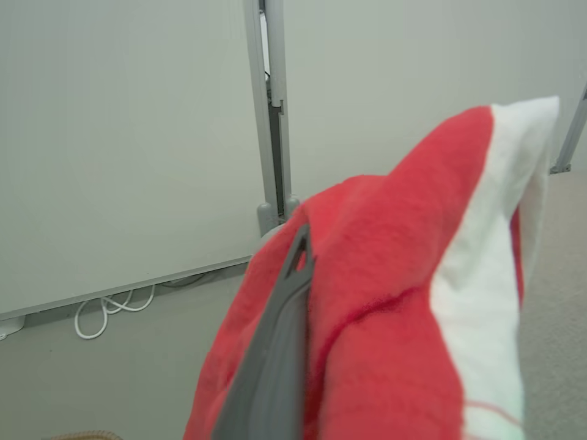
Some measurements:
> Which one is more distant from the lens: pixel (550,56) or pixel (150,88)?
pixel (550,56)
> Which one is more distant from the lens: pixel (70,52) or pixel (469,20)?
pixel (469,20)
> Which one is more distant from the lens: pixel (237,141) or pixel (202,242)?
pixel (202,242)
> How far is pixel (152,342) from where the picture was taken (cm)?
about 76.0 centimetres
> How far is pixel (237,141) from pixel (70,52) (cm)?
about 33.8 centimetres
